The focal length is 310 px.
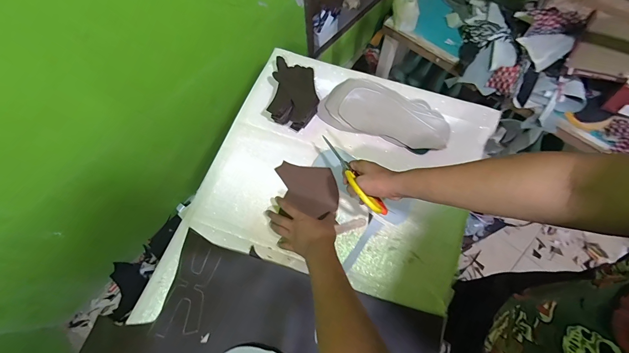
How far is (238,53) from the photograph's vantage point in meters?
1.079

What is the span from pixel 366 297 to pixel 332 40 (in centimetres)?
118.2

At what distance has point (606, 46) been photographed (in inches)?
33.34

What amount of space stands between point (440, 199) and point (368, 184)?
0.128 metres

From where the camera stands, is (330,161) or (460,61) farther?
(460,61)

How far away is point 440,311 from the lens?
614 mm

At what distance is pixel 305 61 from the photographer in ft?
2.703

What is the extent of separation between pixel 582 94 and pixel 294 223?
882 millimetres

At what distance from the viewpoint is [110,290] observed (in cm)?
128.7

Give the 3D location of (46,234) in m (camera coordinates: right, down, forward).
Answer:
(-0.837, 0.183, 0.960)

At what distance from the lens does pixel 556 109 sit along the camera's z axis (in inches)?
34.48

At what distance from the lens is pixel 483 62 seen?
902mm

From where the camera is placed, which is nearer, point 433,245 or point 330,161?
point 433,245

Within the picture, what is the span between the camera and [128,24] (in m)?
0.844

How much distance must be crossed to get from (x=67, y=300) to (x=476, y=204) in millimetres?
1395

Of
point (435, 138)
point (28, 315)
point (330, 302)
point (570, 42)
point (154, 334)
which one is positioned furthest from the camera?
point (28, 315)

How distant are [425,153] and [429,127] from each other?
62 mm

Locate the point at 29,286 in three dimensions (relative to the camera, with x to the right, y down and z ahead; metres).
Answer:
(-0.921, 0.357, 0.994)

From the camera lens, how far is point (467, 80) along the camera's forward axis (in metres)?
0.938

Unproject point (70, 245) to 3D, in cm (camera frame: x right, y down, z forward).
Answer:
(-85.0, 24.1, 107.4)

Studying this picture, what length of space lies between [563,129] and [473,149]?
369 mm

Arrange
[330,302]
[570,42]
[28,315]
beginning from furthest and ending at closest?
[28,315] → [570,42] → [330,302]

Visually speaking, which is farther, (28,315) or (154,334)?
(28,315)
